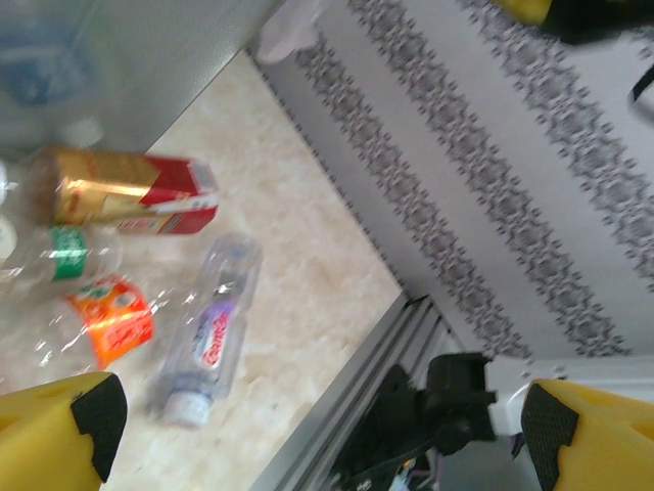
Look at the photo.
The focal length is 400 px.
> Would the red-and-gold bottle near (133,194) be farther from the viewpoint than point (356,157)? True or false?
False
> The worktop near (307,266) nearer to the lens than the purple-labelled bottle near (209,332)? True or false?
False
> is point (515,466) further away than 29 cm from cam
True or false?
True
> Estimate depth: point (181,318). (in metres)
Approximately 0.365 m.
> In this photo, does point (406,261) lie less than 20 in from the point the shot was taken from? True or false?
False
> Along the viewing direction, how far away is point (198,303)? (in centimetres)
Maybe 35.2 cm.
